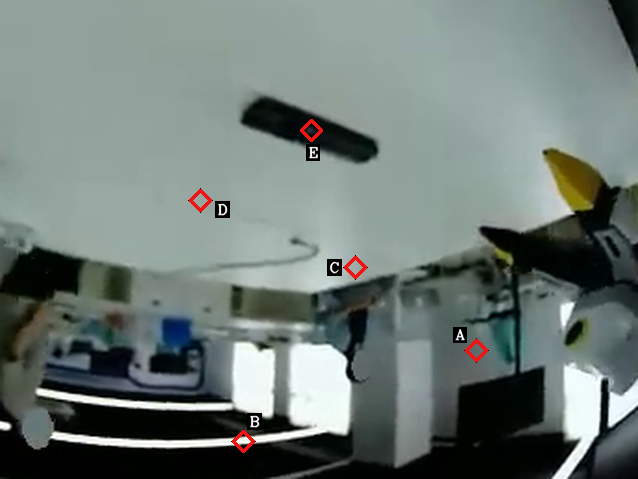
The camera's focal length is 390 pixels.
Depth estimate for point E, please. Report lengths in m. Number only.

0.4

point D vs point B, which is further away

point B

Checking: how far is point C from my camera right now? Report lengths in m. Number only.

1.0

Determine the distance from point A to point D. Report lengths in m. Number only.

4.2

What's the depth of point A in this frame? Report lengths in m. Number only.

4.1

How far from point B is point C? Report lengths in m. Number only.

4.6

